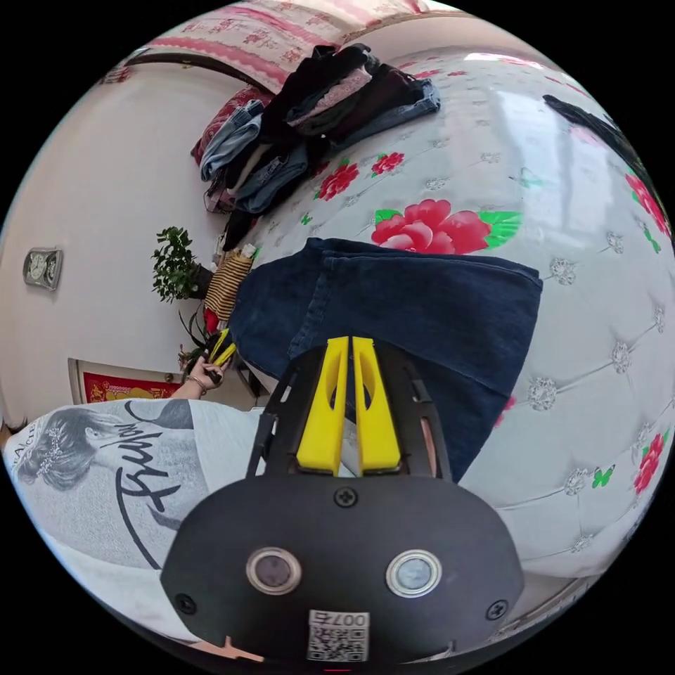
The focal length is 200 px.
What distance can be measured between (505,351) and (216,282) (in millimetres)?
899

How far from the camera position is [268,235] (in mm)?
567

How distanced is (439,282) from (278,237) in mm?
509

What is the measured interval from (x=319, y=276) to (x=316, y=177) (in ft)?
1.330

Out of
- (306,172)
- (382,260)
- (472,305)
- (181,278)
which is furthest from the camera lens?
(181,278)

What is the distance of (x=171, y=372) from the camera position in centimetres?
108.1

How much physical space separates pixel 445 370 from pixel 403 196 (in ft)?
0.875

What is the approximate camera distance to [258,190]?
487 mm

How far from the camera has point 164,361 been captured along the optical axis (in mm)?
1022

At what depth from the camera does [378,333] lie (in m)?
0.216

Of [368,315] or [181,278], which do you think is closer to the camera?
[368,315]

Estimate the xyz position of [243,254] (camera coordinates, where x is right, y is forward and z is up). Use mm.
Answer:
(-334, 601, 311)

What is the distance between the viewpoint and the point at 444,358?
0.163 m

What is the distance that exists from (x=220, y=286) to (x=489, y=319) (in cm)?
79.5

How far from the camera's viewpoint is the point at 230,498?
0.041m

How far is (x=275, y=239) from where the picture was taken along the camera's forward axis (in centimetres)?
52.2

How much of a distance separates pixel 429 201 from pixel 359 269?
0.482 ft

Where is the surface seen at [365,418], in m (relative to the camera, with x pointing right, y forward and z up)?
(0.010, 0.072, -0.028)

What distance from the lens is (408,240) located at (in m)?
0.232

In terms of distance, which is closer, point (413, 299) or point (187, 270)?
point (413, 299)

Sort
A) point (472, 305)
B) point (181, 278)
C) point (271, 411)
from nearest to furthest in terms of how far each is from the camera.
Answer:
point (271, 411) < point (472, 305) < point (181, 278)

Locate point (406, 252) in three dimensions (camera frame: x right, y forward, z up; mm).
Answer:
(78, 207, 105)

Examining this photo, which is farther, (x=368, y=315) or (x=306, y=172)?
(x=306, y=172)
